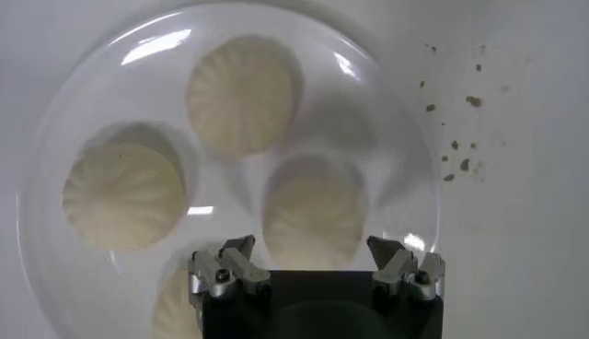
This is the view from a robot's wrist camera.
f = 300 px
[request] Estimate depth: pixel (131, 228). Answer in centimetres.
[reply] 20.2 cm or so.
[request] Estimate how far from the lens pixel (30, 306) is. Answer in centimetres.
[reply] Somewhere near 24.7 cm.
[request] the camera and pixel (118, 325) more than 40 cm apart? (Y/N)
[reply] N
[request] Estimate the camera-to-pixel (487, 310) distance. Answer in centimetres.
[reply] I'd say 27.9 cm.
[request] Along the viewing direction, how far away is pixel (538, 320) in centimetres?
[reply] It's 28.2 cm away.
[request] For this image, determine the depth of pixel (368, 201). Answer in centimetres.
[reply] It's 25.8 cm away.
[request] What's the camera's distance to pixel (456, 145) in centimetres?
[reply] Depth: 26.4 cm.
